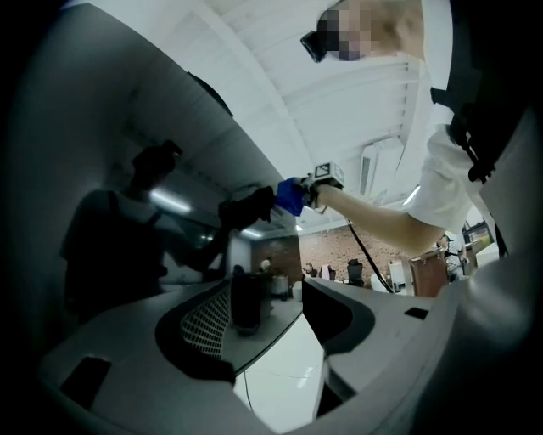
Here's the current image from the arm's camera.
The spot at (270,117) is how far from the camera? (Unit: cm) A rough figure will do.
Roughly 142 centimetres from the viewpoint.
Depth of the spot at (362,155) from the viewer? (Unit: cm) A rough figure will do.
About 187 centimetres from the camera.
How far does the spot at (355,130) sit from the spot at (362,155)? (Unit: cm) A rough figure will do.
Just about 49 centimetres.
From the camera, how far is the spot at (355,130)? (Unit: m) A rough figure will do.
Approximately 1.58 metres.
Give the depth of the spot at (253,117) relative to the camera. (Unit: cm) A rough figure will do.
Estimated at 140 centimetres.
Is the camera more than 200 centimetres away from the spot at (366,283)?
Yep
